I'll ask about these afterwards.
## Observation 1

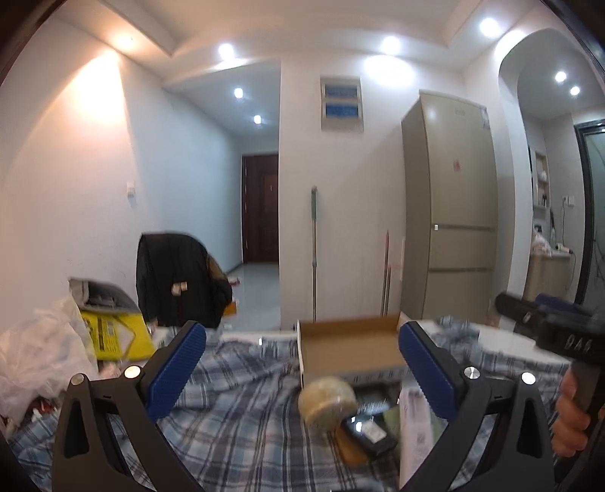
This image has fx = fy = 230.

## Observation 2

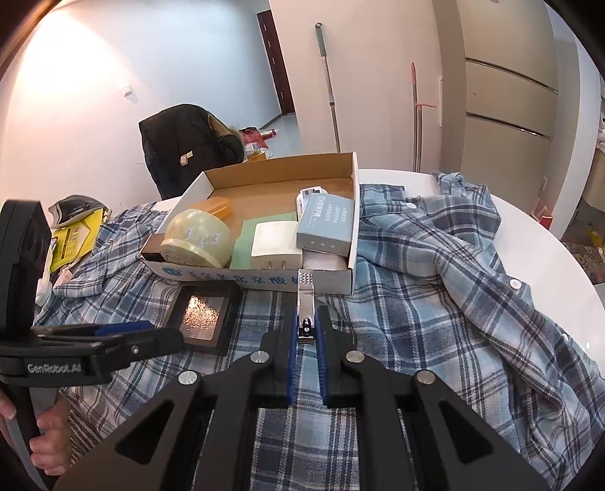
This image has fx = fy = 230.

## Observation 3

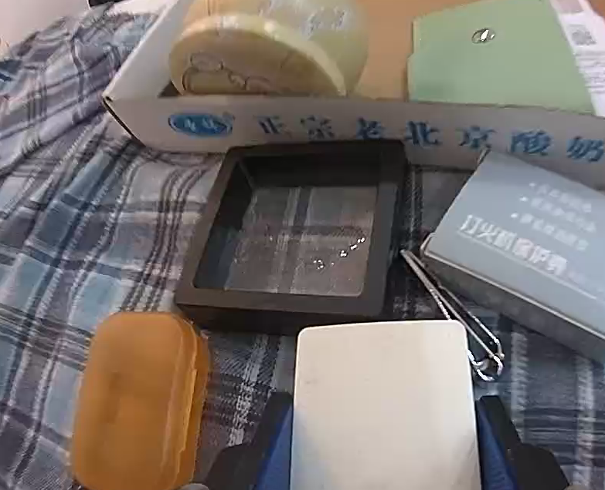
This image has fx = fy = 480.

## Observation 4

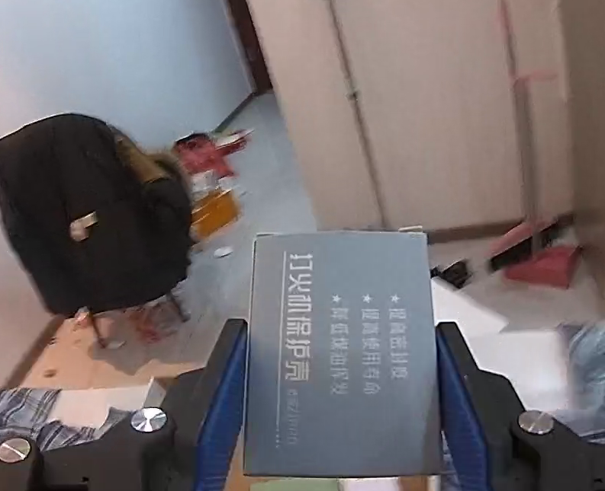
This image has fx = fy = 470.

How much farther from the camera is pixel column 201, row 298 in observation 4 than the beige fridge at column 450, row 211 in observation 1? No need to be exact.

80 centimetres.

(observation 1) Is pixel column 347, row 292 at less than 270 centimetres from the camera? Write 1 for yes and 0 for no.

1

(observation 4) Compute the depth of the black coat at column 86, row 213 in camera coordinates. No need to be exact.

134 centimetres.

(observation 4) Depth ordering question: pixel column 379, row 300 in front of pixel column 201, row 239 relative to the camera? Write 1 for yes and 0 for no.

1

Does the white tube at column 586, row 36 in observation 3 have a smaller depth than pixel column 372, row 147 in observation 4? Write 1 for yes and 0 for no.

1

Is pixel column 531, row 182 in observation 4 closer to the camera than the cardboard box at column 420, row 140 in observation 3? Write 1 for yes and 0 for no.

0

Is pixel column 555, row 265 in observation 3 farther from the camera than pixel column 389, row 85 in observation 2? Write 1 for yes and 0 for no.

0

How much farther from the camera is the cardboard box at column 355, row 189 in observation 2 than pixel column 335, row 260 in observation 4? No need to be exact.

10 centimetres.

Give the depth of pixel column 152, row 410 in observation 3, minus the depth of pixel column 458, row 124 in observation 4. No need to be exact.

-128 centimetres.

